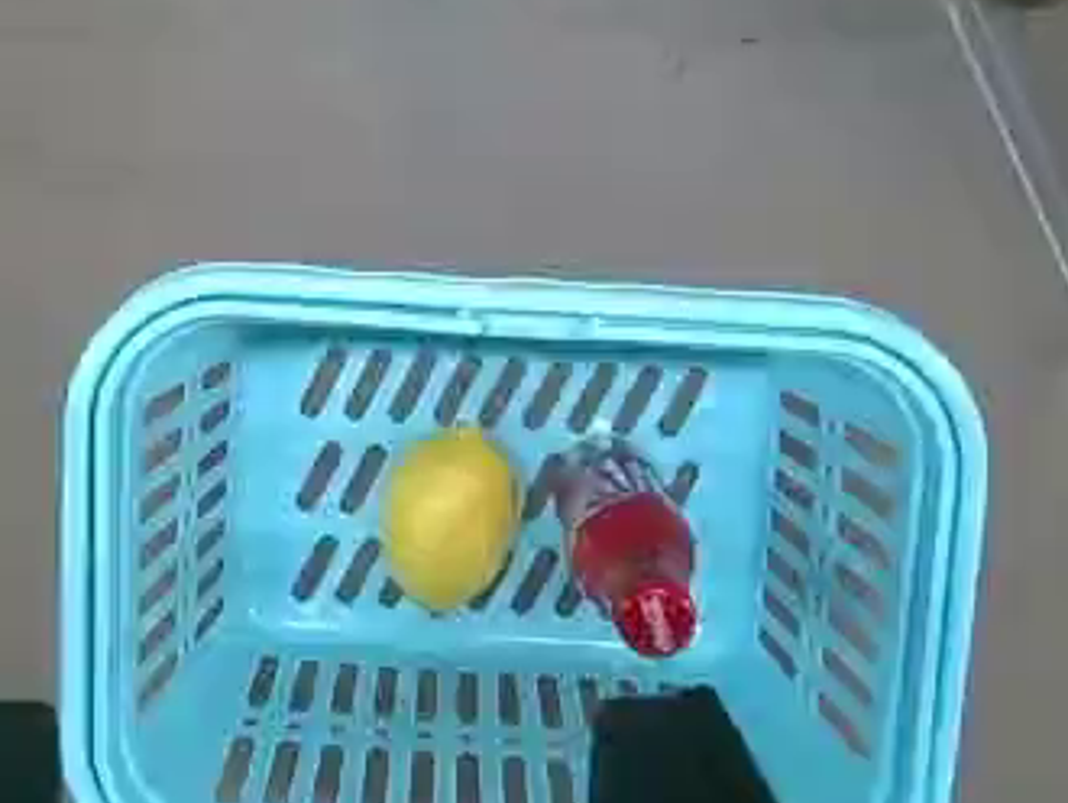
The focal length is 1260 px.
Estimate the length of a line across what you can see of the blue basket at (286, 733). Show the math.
Real size ≈ 32.0 cm
Opposite edges: (63, 576), (968, 625)
Size in pixels = √((968 − 63)² + (625 − 576)²) = 906 px
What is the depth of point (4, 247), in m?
0.616
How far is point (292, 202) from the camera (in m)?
0.608
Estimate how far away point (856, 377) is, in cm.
48.1
